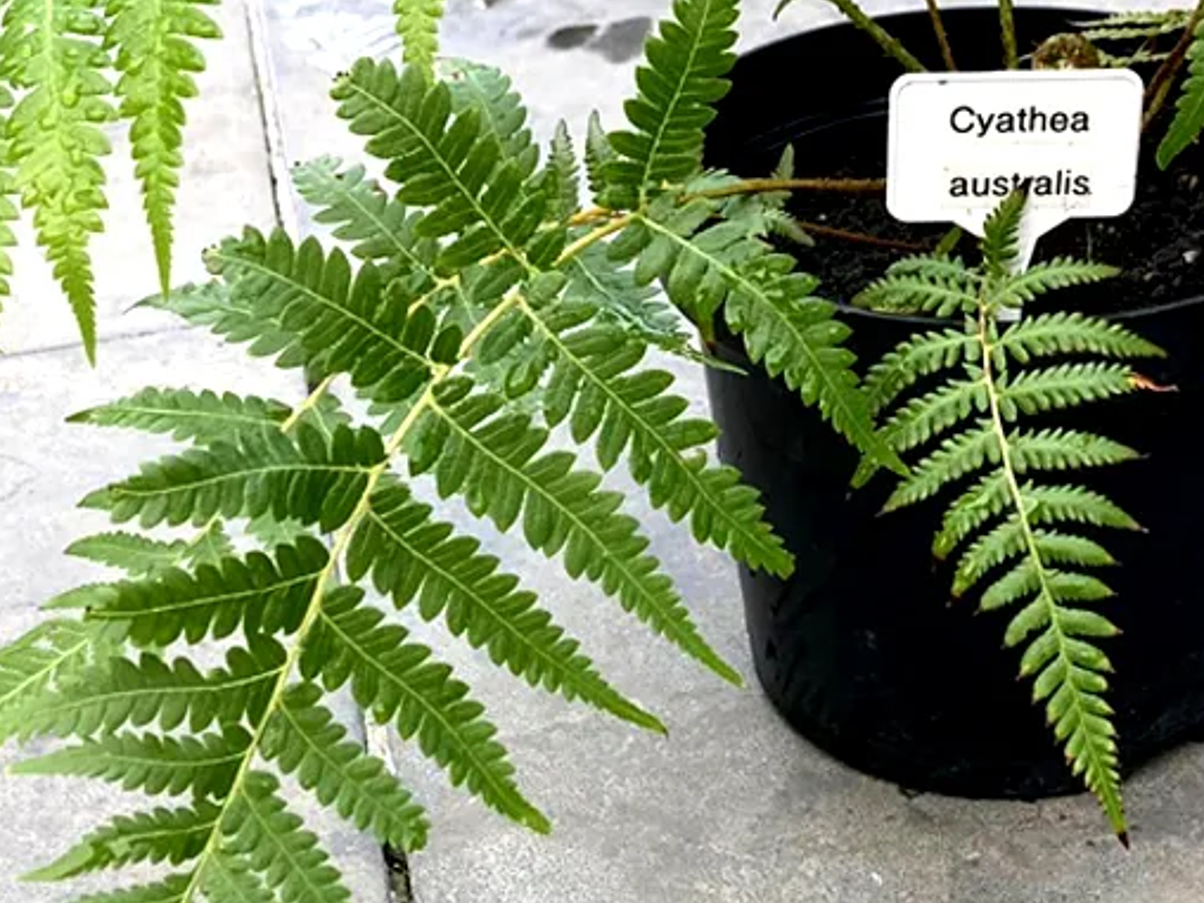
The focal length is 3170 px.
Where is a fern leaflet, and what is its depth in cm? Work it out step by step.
Pixel: (1015, 465)
Edges: (996, 209), (1124, 840)
Apparent span = sqrt((1124 - 996)**2 + (840 - 209)**2) = 644 px
True span ~ 16.2 cm
Distance = focal length * true span / apparent span = 3170 * 16.2 / 644 = 79.7 cm
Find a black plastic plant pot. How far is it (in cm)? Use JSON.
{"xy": [1186, 479], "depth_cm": 88.7}
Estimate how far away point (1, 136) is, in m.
0.757
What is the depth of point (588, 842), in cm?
93.0
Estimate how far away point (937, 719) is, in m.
0.921
